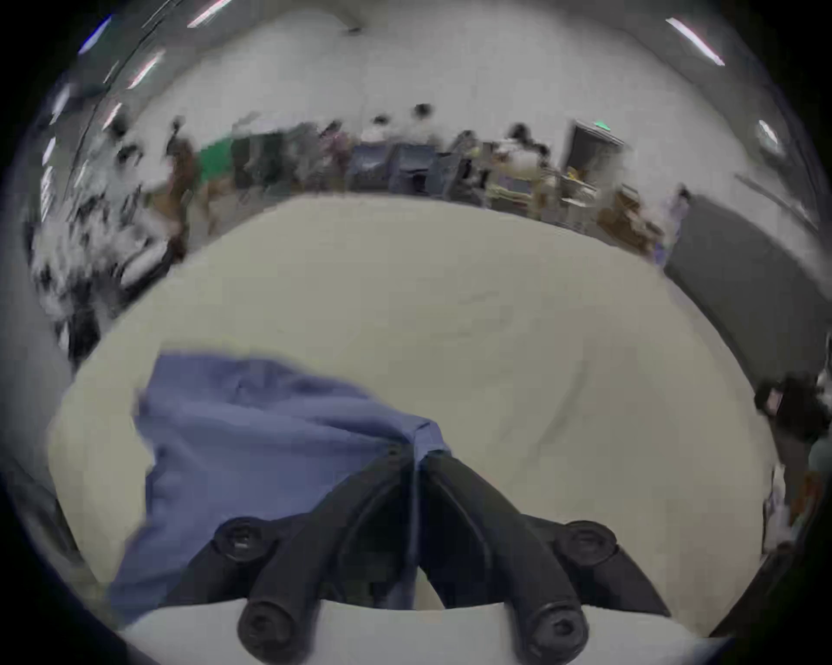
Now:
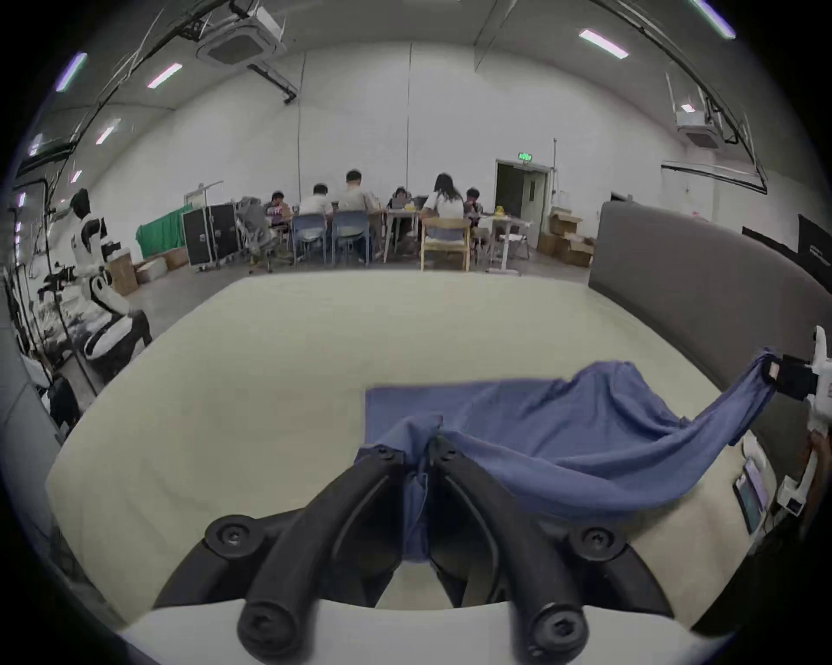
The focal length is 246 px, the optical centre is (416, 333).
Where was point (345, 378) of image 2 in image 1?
[466, 312]
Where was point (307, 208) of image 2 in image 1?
[368, 137]
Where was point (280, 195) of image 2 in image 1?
[337, 124]
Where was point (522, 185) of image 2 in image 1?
[592, 152]
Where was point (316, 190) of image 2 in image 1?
[377, 121]
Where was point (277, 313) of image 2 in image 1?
[352, 227]
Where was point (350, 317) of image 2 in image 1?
[448, 243]
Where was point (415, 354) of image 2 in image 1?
[540, 299]
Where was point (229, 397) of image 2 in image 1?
[295, 321]
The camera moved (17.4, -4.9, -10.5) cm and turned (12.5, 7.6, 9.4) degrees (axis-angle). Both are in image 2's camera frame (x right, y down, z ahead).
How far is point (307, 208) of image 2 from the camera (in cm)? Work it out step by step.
In image 1: (368, 137)
Lens distortion: too large to triangulate
Depth by eye ≈ 276.3 cm
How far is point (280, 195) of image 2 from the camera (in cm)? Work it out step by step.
In image 1: (337, 124)
Lens distortion: too large to triangulate
Depth by eye ≈ 379.9 cm
